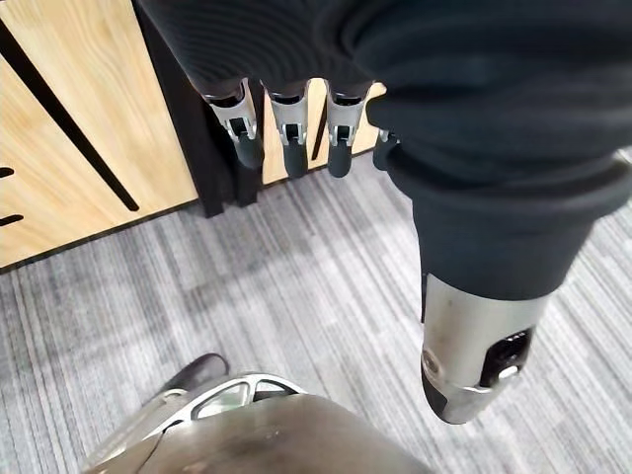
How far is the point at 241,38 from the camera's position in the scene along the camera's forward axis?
71 mm

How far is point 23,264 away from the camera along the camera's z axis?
0.557m

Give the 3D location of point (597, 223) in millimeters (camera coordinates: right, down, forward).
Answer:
(741, -61, 807)

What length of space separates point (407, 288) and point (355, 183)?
0.285 meters

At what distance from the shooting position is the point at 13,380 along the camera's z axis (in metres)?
0.490

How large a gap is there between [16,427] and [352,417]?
60.6cm

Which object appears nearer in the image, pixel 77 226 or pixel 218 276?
pixel 77 226

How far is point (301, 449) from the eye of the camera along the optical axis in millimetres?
145

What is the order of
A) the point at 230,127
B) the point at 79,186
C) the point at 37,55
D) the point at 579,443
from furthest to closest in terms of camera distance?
the point at 579,443 > the point at 79,186 > the point at 37,55 > the point at 230,127

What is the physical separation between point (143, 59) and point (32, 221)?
30.6cm

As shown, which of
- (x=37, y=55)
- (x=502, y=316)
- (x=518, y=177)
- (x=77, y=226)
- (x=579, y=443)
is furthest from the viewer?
(x=579, y=443)

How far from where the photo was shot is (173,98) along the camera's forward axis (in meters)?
0.366

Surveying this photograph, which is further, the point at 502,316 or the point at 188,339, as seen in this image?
the point at 188,339

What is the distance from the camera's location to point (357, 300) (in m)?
0.630

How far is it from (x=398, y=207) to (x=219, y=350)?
505 mm

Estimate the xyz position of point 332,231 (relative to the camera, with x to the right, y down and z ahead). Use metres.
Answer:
(0.019, -0.033, 0.683)

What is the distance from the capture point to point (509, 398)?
60.5 cm

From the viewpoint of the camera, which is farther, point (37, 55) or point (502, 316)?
point (37, 55)

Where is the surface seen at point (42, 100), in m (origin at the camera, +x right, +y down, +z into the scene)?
(-0.280, -0.145, 0.294)

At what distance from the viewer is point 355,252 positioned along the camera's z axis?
67.2cm

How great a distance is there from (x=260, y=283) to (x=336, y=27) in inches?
22.84

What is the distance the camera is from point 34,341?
1.694 ft

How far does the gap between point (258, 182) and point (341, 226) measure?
0.211 m
